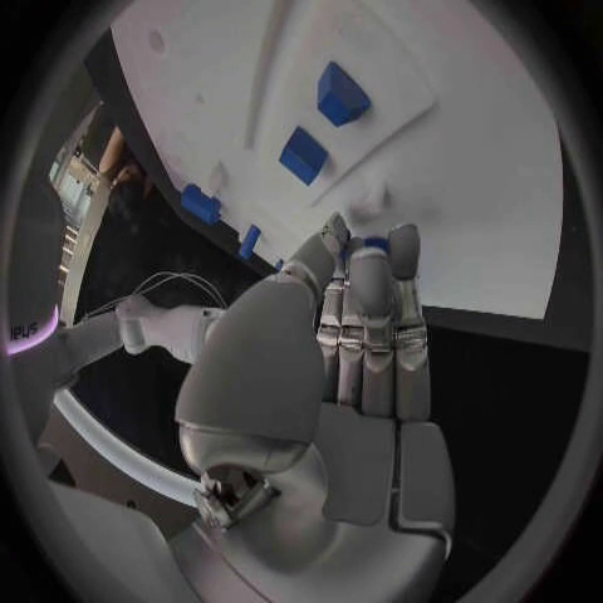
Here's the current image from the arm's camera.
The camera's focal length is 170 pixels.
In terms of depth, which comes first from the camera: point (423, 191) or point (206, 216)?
Going with point (423, 191).
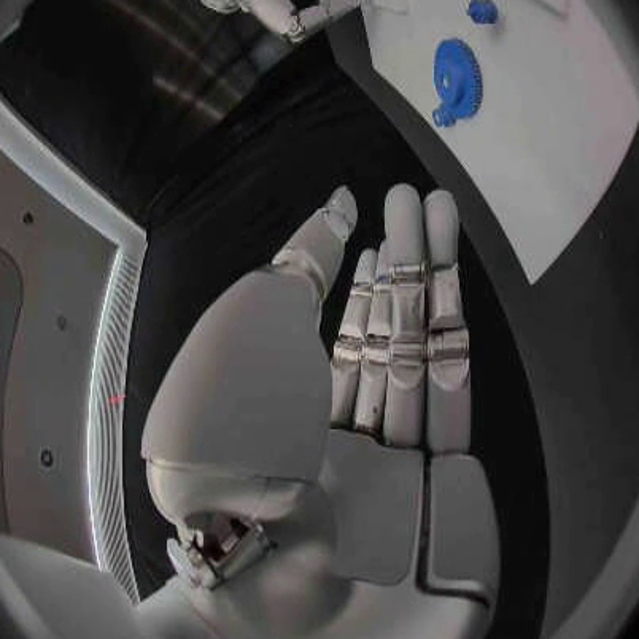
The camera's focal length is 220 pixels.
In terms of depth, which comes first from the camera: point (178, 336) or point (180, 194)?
Going with point (178, 336).
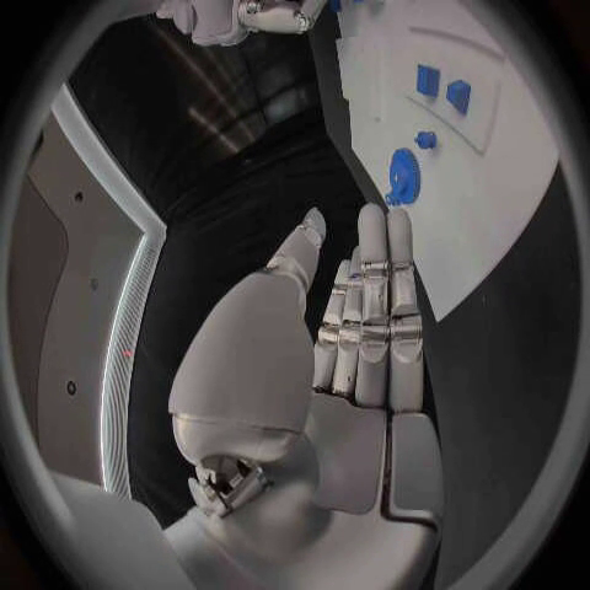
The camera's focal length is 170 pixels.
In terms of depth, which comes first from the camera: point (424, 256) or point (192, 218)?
Going with point (424, 256).
